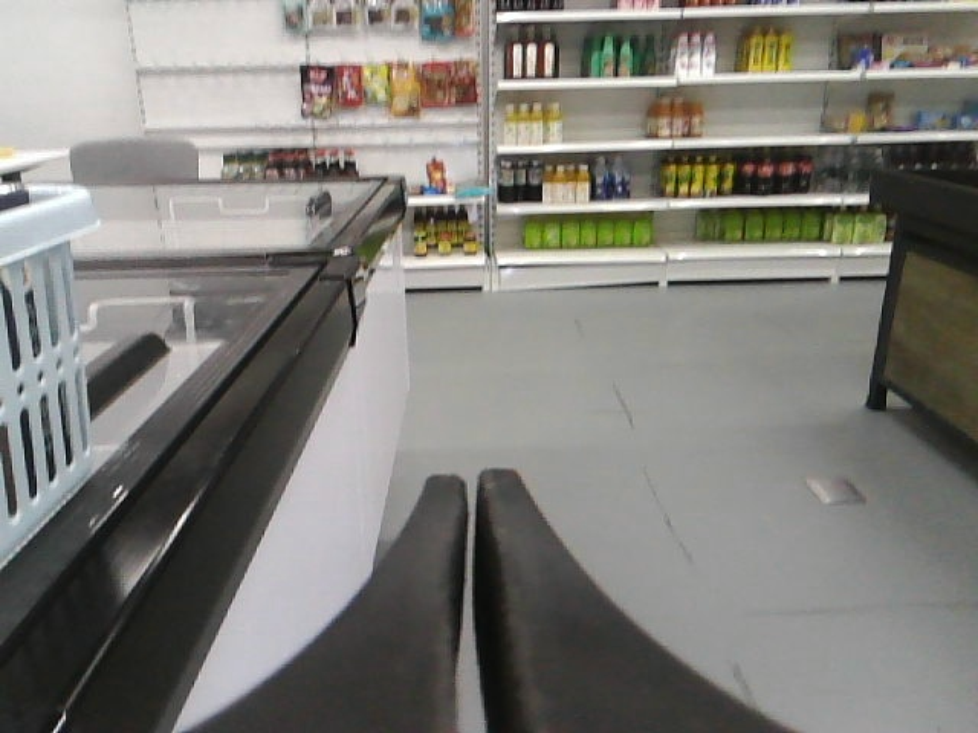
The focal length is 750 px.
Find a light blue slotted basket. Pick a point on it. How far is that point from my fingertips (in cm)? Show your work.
Where the fingertips would meet: at (472, 521), depth ≈ 12.0 cm
Light blue slotted basket: at (46, 451), depth ≈ 36.7 cm
Ahead = object depth - fingertip depth = 36.7 - 12.0 = 24.7 cm
Right of the fingertips ≈ -20.5 cm
Down from the fingertips ≈ 2.7 cm
Distance = √(ahead² + right² + down²) = √(24.7² + (-20.5)² + 2.7²) = 32.2 cm
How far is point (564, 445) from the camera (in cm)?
231.8
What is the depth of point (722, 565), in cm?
173.0
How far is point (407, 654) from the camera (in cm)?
7.0
